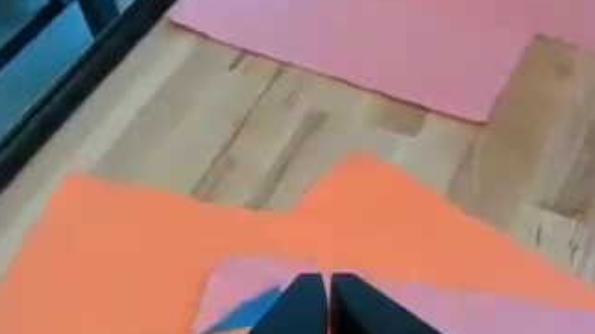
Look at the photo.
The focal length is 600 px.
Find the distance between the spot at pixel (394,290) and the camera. The spot at pixel (394,290) lies at roughly 38.1 cm from the camera.
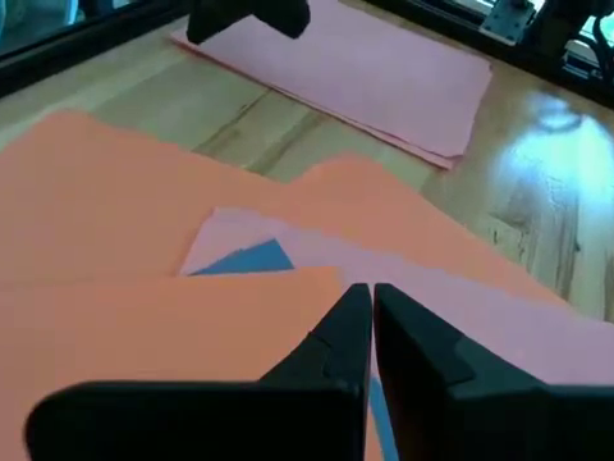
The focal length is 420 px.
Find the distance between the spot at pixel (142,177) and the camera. The spot at pixel (142,177) lies at roughly 29.5 cm from the camera.
